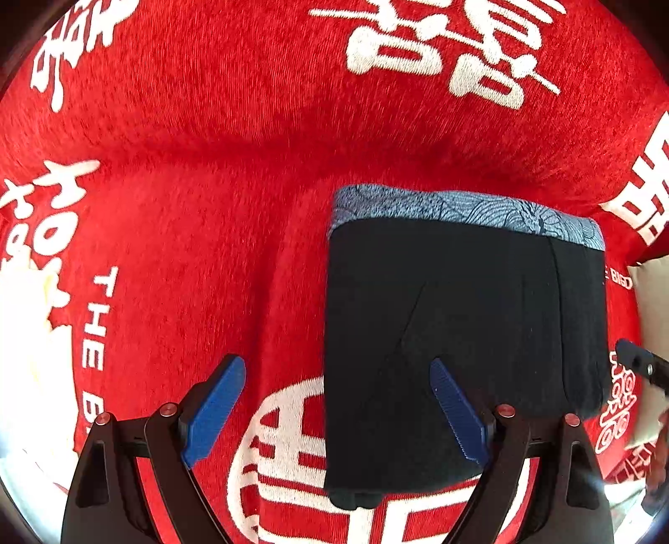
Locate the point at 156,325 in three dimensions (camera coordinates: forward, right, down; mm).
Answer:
(173, -149, 34)

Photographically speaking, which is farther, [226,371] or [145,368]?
[145,368]

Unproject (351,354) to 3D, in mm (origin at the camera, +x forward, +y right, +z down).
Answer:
(134, 8, 37)

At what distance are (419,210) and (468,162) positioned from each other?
102 mm

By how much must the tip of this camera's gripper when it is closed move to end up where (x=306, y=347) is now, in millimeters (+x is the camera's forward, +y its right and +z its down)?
(66, -23, 14)

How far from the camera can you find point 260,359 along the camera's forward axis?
0.202 meters

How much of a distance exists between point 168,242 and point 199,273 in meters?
0.046

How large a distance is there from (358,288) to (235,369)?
7.8 cm

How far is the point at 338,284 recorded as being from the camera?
0.148 meters

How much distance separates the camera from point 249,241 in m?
0.218

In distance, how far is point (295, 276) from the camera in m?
0.217

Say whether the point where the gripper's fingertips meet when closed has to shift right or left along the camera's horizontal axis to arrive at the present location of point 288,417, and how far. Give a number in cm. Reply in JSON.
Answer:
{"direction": "left", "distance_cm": 3.7}

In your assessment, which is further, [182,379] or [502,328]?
[182,379]

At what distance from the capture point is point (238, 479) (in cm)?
16.2

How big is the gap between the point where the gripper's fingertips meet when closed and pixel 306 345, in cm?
7.2

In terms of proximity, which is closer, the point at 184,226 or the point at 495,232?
the point at 495,232

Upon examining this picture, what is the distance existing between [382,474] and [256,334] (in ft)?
0.482

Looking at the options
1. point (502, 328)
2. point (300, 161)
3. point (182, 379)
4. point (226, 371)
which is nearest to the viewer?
point (226, 371)

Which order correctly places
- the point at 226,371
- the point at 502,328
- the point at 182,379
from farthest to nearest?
1. the point at 182,379
2. the point at 502,328
3. the point at 226,371

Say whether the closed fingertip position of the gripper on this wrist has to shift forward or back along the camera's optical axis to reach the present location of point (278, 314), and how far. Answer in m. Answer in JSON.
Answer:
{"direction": "forward", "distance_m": 0.082}

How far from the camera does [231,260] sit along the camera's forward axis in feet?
0.680

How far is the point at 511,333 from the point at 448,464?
8.6cm

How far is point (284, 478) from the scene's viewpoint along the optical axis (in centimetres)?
16.0

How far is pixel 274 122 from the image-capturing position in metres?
0.171

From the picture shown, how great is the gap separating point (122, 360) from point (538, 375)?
31.3cm

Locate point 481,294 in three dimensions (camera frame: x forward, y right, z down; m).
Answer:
(0.138, 0.087, 0.006)

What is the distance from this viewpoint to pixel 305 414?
0.177m
